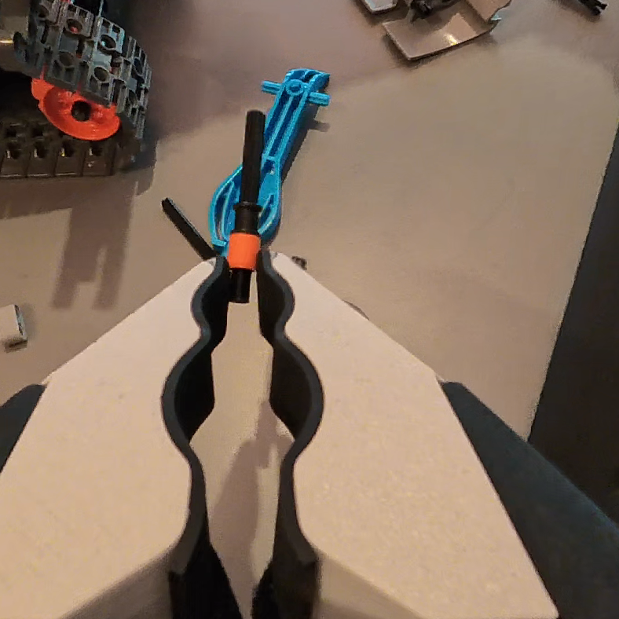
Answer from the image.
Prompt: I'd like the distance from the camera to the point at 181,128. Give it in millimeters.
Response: It's about 267 mm away.

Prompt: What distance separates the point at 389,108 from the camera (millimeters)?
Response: Close to 269 mm.

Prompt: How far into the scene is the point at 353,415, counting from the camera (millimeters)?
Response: Its depth is about 90 mm.

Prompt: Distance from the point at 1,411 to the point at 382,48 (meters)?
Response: Just about 0.247 m.

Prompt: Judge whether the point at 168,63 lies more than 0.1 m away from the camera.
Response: Yes.

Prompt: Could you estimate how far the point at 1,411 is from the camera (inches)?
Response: Its depth is about 3.3 in.

